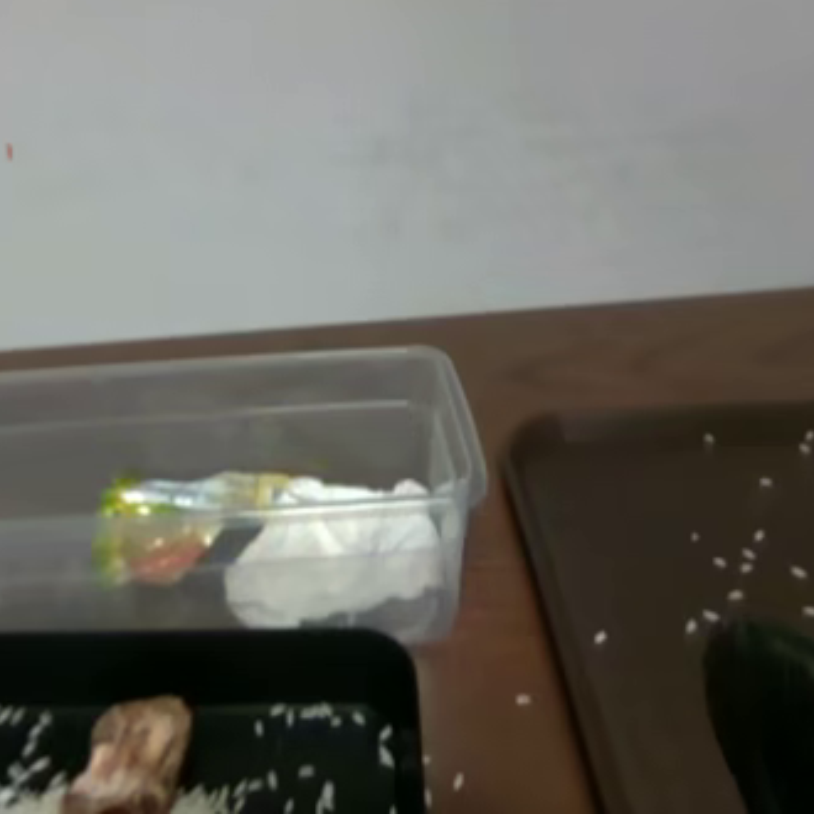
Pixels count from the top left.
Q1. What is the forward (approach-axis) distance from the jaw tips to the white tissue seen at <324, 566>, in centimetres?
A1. The gripper's remaining advance to be level with the white tissue seen at <324, 566> is 21.1 cm.

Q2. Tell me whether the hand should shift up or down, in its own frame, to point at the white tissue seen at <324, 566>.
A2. In the tool frame, the vertical direction toward the white tissue seen at <324, 566> is down.

